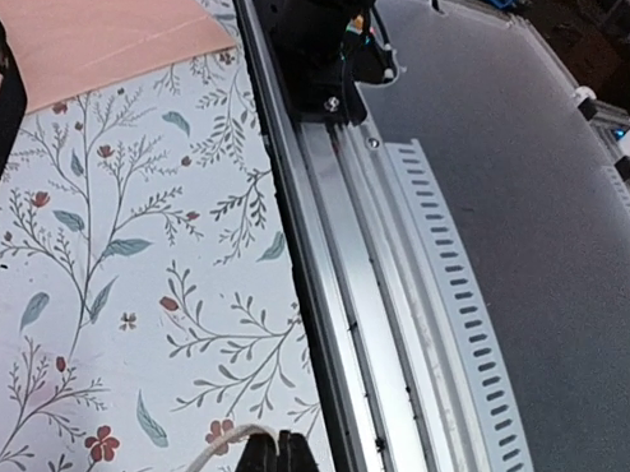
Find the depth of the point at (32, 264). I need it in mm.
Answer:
214 mm.
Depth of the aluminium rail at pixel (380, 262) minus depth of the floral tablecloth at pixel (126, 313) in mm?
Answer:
74 mm.
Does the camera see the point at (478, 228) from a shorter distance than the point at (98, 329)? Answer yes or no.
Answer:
No.
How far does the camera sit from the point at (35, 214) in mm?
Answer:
228 mm.
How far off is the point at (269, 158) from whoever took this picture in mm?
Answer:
310 mm.
